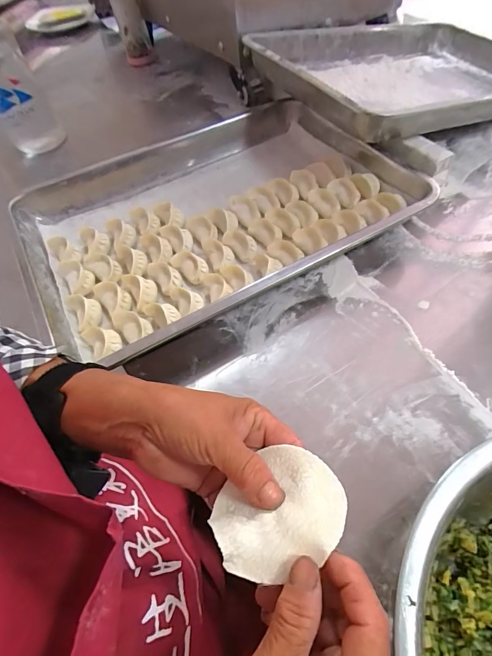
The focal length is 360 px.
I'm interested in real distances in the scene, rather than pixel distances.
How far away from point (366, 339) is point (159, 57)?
84.8cm

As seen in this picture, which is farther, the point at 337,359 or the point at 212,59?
the point at 212,59

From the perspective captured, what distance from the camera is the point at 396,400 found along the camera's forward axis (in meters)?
0.34

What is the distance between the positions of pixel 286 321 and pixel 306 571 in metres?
0.27

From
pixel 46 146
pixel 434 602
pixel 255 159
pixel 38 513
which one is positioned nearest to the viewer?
pixel 38 513

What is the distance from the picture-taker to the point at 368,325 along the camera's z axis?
1.303 feet

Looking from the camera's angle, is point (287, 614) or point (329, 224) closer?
point (287, 614)

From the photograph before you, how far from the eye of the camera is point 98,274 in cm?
46.0

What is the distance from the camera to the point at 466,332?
1.243 feet

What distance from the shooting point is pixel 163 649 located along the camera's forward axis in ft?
0.74

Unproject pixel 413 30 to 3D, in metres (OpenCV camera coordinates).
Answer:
(0.333, -0.587, 0.731)

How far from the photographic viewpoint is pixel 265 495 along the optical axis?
0.680ft

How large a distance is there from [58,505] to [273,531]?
0.11 m

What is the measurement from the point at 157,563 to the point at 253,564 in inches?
3.80

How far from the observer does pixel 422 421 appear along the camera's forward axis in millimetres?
328

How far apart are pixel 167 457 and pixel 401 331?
11.25 inches

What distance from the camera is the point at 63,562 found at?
0.640 feet

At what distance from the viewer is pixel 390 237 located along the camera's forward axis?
0.47m

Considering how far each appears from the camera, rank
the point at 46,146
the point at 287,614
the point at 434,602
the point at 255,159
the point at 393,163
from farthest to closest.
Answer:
1. the point at 46,146
2. the point at 255,159
3. the point at 393,163
4. the point at 434,602
5. the point at 287,614

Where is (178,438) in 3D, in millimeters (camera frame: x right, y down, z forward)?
(-39, 66, 210)

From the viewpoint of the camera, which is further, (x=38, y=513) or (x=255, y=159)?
(x=255, y=159)

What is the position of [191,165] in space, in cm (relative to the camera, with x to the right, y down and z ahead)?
(-8.6, -25.7, 59.2)

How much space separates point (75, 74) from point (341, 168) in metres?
0.68
